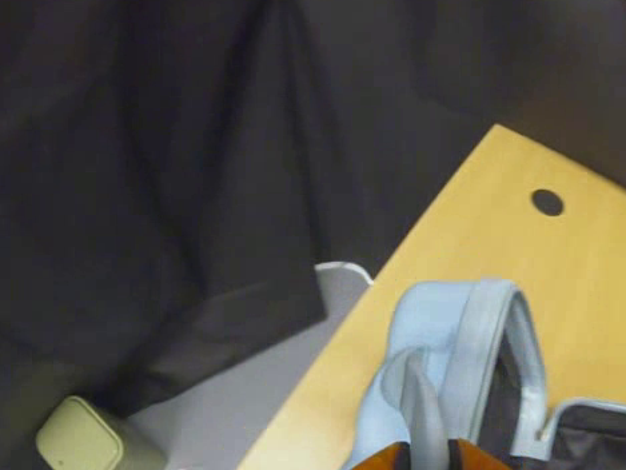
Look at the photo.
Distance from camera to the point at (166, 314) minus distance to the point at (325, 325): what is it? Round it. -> -0.33 m
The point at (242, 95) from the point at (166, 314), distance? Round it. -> 0.45 m
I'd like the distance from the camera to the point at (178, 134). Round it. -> 0.52 m
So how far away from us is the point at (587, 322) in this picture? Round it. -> 0.28 m
